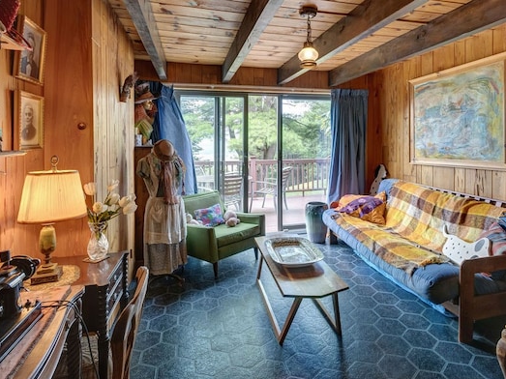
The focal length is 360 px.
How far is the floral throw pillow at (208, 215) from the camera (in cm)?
418.0
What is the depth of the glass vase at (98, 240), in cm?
216.8
